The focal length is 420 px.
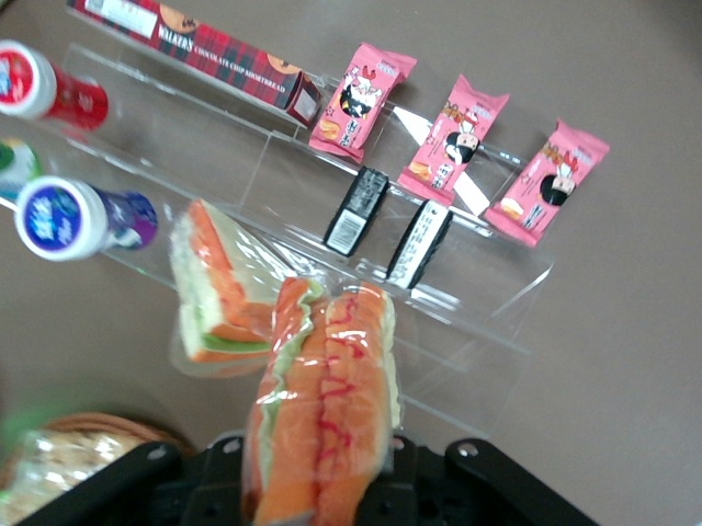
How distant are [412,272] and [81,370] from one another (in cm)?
47.1

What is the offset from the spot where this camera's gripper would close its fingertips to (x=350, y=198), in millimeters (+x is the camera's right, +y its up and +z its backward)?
(5, 105, -185)

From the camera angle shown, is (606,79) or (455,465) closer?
(455,465)

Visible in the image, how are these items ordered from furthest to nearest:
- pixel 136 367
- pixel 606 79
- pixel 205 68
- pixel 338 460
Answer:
pixel 136 367, pixel 606 79, pixel 205 68, pixel 338 460

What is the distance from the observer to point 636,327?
455 millimetres

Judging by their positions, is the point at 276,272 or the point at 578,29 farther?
the point at 578,29

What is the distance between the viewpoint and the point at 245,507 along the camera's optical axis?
90mm

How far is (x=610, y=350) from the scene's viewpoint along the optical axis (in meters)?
0.460

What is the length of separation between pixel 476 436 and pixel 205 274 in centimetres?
37.1

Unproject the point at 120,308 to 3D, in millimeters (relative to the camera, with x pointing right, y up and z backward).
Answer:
(-298, -57, -532)

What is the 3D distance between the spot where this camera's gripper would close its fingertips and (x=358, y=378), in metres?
0.039

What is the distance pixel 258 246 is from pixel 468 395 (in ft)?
1.005

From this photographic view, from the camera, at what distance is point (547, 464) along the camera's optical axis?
47.7cm

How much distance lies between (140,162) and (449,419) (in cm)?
47.6

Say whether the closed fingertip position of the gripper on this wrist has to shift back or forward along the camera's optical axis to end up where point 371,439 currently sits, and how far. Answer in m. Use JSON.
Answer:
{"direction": "back", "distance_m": 0.051}

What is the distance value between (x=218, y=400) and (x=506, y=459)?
1.598ft

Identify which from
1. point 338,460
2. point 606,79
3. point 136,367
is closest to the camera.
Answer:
point 338,460

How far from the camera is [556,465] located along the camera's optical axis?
0.476 meters

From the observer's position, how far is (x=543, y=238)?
461 millimetres

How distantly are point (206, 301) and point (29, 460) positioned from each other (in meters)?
0.429

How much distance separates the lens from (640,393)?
45.9cm

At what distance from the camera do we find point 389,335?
151 millimetres

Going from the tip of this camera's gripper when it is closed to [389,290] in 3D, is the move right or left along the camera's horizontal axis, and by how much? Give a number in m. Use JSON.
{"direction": "right", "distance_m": 0.038}

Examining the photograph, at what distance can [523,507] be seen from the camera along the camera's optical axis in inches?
3.33

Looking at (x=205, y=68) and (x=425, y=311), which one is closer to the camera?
(x=205, y=68)

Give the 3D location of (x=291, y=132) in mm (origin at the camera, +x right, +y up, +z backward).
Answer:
(-74, 151, -485)

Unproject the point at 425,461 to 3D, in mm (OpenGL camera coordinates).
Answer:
(17, -48, -101)
